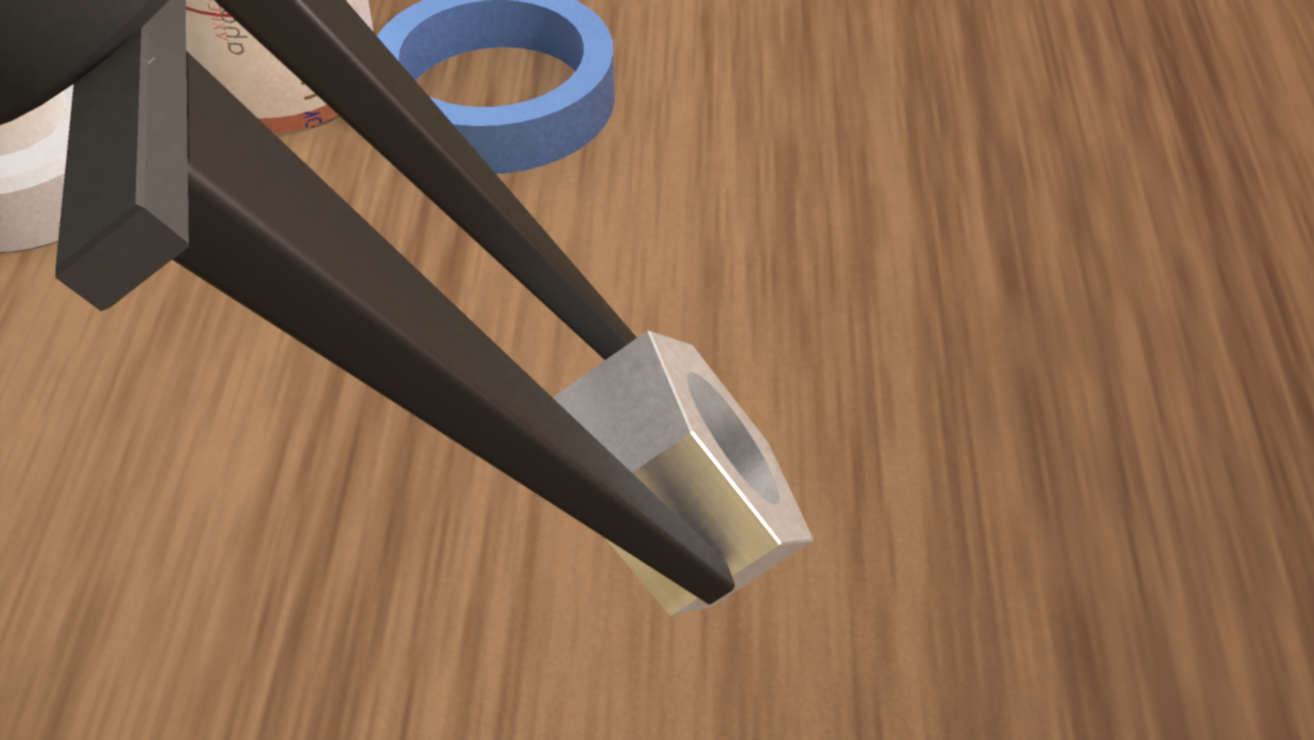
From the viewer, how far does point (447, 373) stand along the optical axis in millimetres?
176

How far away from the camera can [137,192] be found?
0.133 metres

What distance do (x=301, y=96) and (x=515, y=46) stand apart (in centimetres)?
10.4

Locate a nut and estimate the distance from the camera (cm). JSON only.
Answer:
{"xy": [689, 460], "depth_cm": 22.8}

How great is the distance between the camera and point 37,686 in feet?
1.529

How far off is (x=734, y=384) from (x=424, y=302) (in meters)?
0.372

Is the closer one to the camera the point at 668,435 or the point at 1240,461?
the point at 668,435

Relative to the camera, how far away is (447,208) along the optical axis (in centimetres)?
23.5

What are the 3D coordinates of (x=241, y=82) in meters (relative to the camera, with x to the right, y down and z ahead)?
(-0.164, -0.113, 0.623)

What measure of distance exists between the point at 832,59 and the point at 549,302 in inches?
18.05

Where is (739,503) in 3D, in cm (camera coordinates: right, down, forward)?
(1.2, 2.0, 23.1)

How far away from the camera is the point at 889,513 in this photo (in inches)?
20.00

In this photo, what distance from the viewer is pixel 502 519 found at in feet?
1.666

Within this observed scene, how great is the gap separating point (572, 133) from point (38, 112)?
20.1cm

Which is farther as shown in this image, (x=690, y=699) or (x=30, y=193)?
(x=30, y=193)

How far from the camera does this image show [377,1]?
0.718 meters

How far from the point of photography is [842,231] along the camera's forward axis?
1.982 feet

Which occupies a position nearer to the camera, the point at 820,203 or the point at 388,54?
the point at 388,54
